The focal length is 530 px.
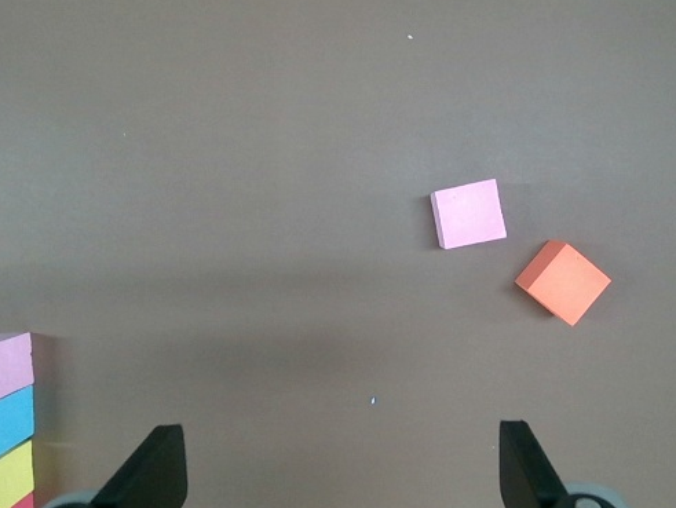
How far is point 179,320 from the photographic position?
2.059 feet

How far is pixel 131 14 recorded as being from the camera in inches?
23.90

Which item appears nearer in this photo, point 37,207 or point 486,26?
point 486,26

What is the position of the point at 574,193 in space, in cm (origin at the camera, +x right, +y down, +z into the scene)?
(26.2, -6.7, 56.9)

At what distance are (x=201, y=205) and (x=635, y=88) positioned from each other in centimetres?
49.9

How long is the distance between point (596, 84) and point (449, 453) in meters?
0.445

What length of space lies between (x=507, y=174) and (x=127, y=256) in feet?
1.445

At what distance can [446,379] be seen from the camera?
0.600m

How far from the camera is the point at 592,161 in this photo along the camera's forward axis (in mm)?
564

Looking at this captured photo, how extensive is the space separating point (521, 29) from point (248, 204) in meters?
0.359

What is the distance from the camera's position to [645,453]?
582 mm

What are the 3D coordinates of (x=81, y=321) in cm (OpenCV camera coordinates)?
(-29.5, 7.8, 64.0)

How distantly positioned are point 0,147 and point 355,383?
1.607ft

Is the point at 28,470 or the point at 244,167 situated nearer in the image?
the point at 244,167

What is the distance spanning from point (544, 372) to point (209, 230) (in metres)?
0.411

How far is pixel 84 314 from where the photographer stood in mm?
639

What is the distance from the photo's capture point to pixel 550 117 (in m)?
0.565

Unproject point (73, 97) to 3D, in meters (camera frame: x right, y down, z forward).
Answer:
(-0.300, -0.179, 0.621)

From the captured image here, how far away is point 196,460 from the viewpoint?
63.8cm

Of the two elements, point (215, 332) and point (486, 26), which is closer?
point (486, 26)

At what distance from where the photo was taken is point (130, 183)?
24.47 inches
